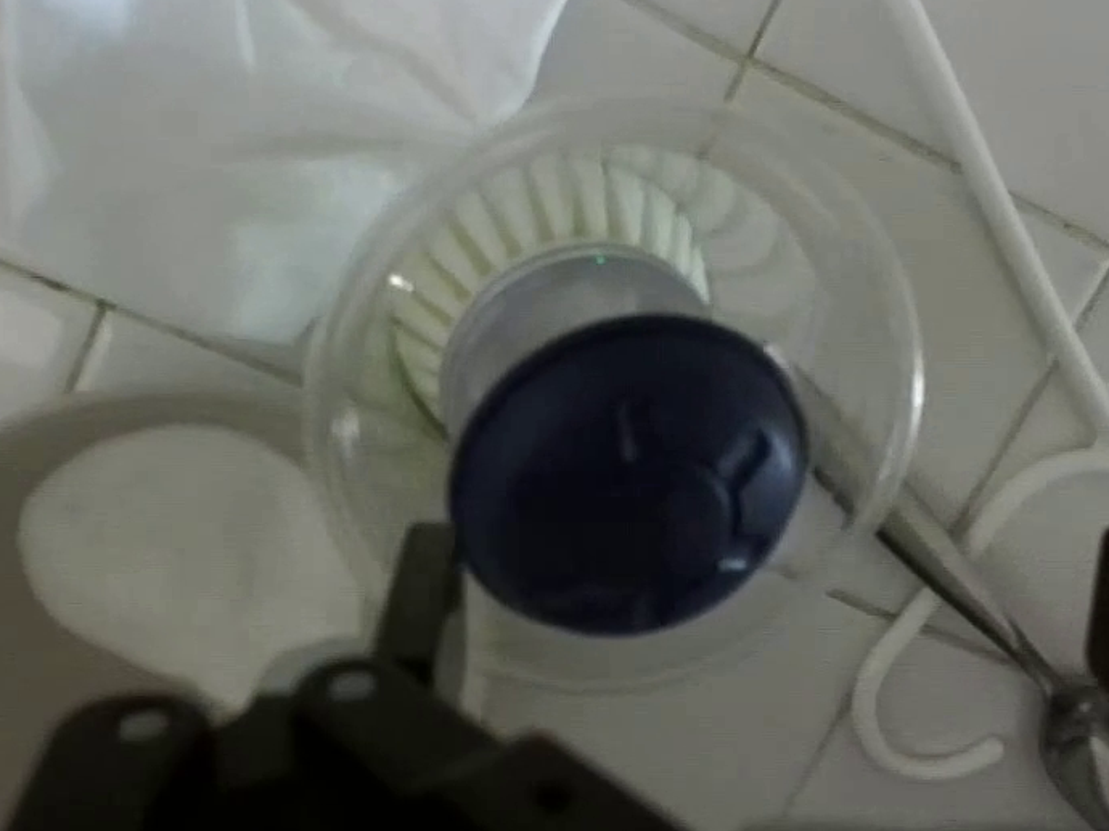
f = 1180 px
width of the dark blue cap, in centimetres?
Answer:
5.3cm
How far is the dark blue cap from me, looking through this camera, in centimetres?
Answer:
16.6cm
